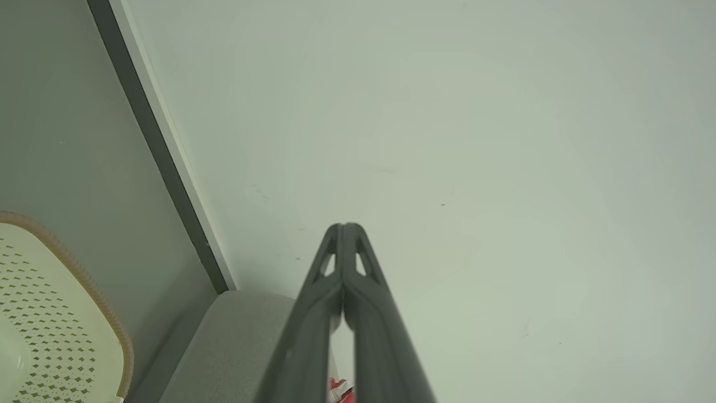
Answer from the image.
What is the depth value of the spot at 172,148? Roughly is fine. 594 millimeters
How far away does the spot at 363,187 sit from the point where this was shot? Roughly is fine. 553 millimeters
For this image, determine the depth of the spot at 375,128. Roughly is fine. 503 millimeters
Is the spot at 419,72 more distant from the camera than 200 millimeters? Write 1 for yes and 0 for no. 1
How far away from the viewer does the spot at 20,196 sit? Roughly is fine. 371 millimeters
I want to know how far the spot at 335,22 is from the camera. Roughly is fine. 442 millimeters
